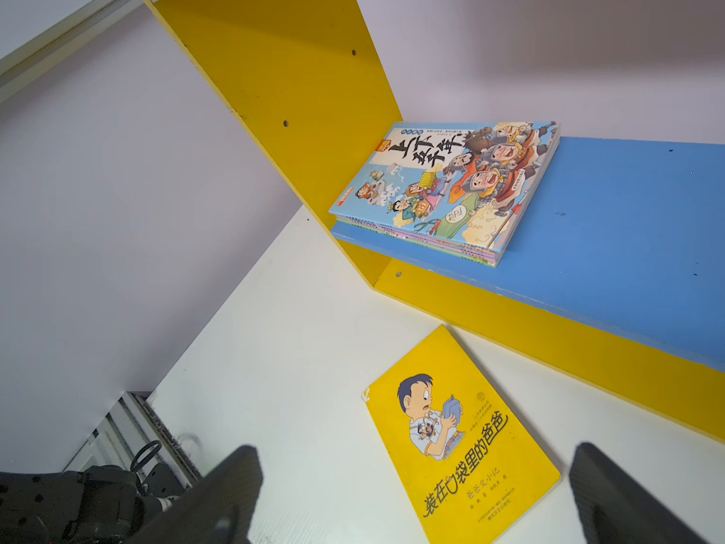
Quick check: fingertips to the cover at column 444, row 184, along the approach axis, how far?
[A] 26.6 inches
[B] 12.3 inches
B
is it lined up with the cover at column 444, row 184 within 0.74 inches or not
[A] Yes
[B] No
B
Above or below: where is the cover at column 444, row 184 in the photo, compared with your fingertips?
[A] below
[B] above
B
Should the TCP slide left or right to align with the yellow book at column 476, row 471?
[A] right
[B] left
A
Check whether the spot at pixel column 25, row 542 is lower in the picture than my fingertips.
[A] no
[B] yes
B
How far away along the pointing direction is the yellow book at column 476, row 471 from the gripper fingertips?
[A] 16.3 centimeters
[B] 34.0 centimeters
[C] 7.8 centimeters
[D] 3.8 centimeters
A
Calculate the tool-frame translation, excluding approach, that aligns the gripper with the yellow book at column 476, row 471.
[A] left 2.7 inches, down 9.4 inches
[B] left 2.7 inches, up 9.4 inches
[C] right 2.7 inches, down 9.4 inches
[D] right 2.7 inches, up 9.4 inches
C
